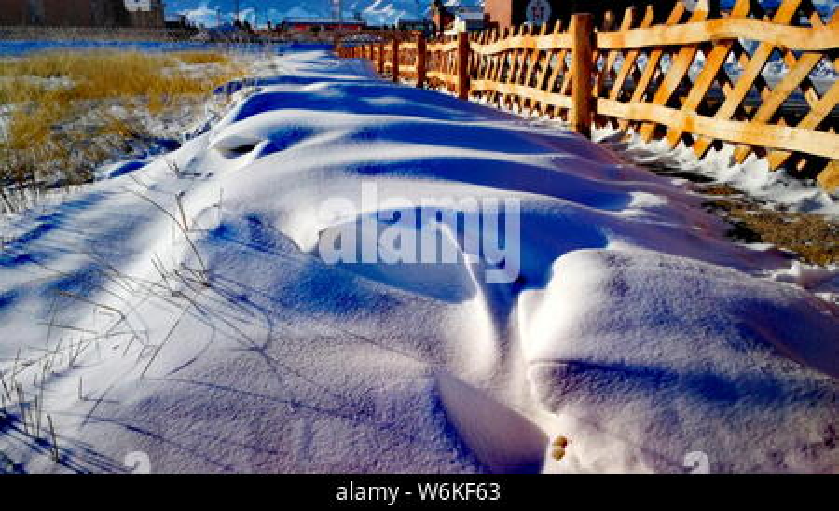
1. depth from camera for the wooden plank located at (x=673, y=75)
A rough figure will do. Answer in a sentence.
In this image, the depth of the wooden plank located at (x=673, y=75) is roughly 4.7 metres.
